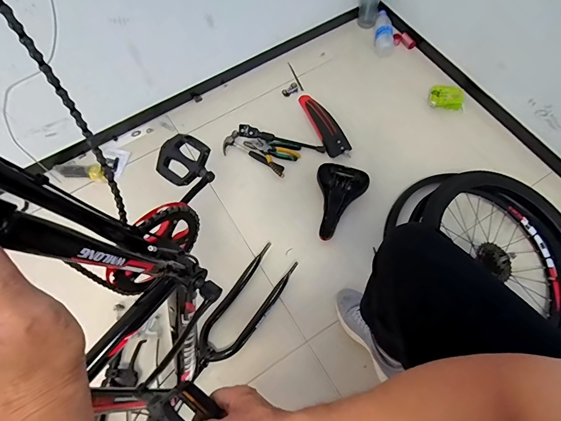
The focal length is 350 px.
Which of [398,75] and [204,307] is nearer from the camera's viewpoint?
[204,307]

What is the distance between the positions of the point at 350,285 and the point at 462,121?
687mm

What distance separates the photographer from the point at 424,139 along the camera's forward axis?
1.22 meters

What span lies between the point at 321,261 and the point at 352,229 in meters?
0.13

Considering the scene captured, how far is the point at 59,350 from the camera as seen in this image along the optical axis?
230 mm

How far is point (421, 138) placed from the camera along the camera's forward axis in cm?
122.6

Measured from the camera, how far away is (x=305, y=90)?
127.6 centimetres

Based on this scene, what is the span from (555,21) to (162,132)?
4.073 ft

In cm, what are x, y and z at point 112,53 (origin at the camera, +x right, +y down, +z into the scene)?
(-45.6, -43.0, 98.8)

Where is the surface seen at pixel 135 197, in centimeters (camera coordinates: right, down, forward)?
(-46.7, -4.1, 116.9)

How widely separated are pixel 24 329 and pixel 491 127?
1309mm

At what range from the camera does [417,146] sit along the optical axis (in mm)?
1236

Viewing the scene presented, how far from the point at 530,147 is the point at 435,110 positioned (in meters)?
0.32

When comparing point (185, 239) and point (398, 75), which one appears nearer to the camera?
point (185, 239)

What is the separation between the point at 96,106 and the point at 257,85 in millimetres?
541

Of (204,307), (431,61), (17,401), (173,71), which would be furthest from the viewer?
(431,61)

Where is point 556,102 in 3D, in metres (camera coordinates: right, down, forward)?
(0.798, -0.313, 0.978)

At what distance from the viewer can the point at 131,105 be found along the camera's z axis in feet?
3.62

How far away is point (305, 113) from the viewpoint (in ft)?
3.95

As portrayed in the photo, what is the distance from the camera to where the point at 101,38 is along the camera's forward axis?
946 mm

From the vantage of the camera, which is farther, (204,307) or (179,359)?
(179,359)

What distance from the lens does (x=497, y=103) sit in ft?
3.73

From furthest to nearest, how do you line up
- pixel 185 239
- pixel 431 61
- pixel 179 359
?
pixel 431 61 → pixel 179 359 → pixel 185 239
